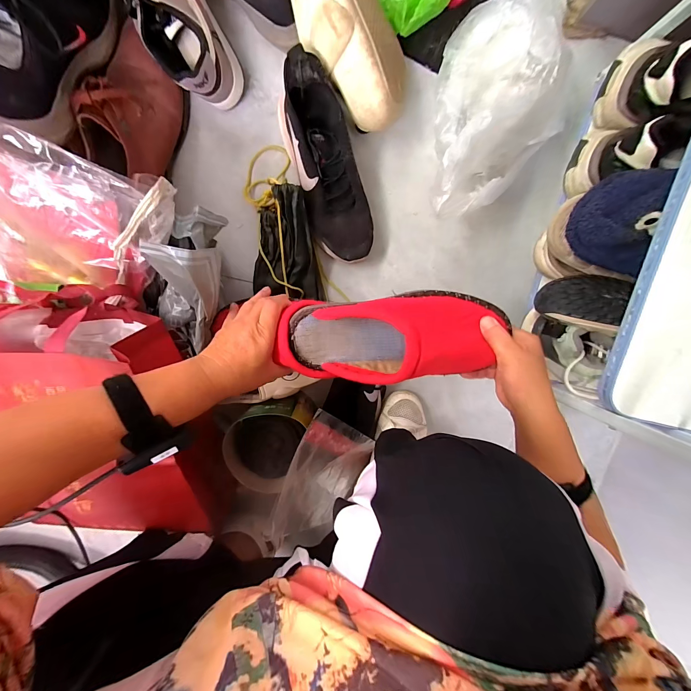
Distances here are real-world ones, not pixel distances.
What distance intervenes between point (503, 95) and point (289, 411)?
1.634 ft

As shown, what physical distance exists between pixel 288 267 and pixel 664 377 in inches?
19.17

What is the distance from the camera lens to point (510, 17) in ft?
1.20

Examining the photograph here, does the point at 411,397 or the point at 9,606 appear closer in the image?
the point at 9,606

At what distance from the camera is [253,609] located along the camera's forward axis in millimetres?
211

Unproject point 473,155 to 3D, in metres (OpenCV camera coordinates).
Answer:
(0.165, -0.243, 0.381)

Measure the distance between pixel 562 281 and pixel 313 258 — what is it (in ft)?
1.22

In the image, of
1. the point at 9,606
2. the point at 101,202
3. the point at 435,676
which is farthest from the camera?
the point at 101,202

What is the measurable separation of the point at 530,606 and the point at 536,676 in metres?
0.06

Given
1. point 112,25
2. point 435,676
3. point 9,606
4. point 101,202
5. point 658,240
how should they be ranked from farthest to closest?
point 112,25
point 101,202
point 658,240
point 9,606
point 435,676

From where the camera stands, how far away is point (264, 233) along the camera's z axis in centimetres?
47.8

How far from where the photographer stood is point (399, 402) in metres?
0.53

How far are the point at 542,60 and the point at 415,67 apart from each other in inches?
7.58

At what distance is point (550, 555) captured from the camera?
7.68 inches

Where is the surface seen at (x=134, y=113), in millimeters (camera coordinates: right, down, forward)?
(-292, -320, 411)

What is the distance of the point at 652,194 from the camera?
330mm

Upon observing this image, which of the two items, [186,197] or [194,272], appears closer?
[194,272]

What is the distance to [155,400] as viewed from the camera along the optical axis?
0.867 feet

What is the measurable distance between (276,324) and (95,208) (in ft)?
0.83

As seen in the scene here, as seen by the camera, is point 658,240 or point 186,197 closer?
point 658,240

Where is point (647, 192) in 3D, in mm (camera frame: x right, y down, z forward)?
(338, -172, 333)

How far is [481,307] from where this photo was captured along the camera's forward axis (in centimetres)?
33.1

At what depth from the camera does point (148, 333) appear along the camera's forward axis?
0.37 meters
